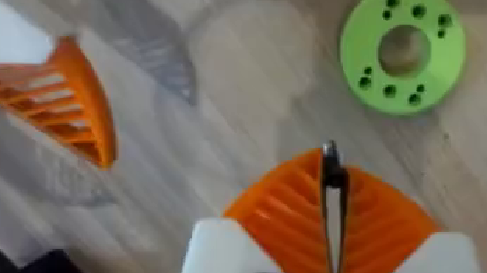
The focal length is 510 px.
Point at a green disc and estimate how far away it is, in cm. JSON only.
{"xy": [400, 90], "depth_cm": 36.6}
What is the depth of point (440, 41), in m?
0.355
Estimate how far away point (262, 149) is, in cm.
39.8
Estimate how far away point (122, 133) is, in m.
0.391
